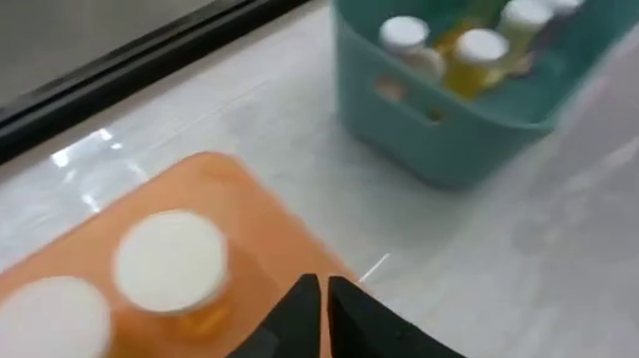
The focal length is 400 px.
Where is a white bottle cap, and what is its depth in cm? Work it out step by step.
Pixel: (403, 29)
Endpoints: (379, 34), (428, 34)
Apparent size = 428 - 379 = 49 px
Physical size ≈ 3.0 cm
Depth = focal length × physical size / apparent size = 400 × 3.0 / 49 = 24.5 cm
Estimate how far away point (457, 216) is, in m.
0.258
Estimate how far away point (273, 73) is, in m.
0.310
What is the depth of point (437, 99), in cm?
20.3
